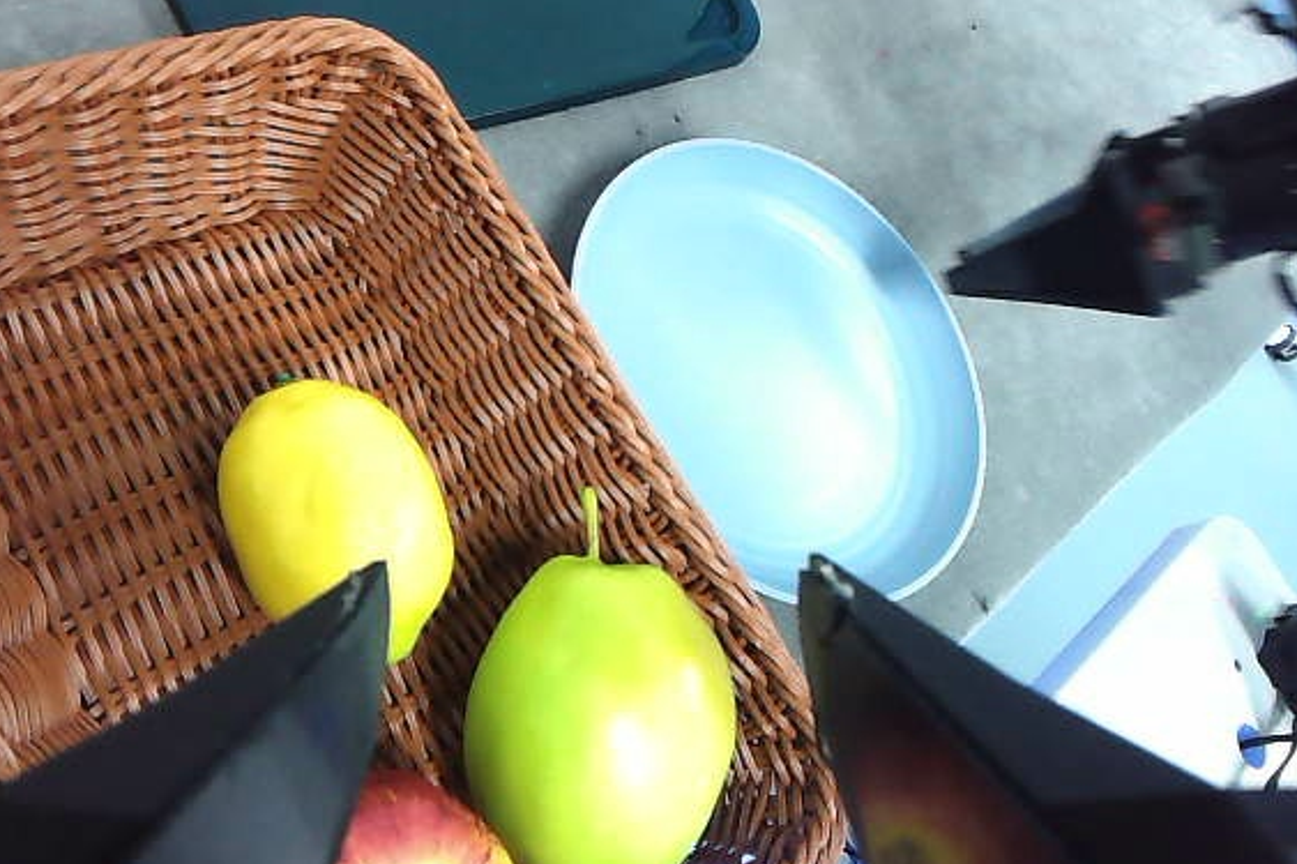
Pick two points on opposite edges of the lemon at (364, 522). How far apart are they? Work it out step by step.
True span: about 6.6 cm
Edge pixels: (220, 467), (454, 556)
Span in the image = sqrt((454 - 220)^2 + (556 - 467)^2) = 250 px
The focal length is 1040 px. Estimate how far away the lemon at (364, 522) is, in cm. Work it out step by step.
Distance from the camera = focal length * true span / span in the image = 1040 * 6.6 / 250 = 27.5 cm
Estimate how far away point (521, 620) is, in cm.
28.4
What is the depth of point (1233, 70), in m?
0.761
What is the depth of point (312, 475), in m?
0.267
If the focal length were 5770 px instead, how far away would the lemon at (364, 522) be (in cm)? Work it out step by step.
Distance from the camera = focal length * true span / span in the image = 5770 * 6.6 / 250 = 152.3 cm
